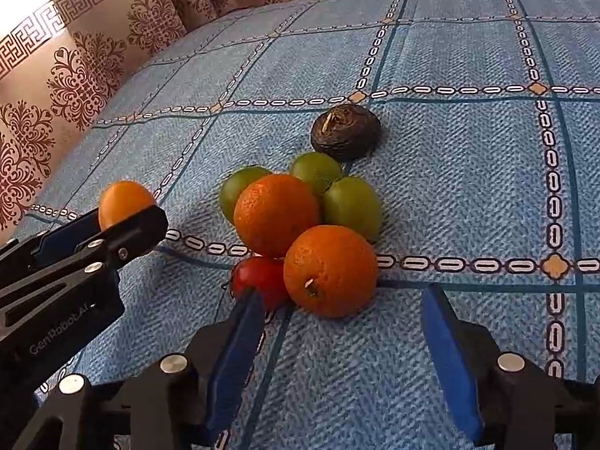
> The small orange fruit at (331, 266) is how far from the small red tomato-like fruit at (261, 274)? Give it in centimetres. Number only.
3.8
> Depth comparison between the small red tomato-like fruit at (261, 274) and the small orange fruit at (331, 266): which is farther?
small red tomato-like fruit
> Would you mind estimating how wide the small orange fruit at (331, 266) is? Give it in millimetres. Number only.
37
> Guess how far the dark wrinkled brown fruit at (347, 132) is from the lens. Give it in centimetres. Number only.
20.3
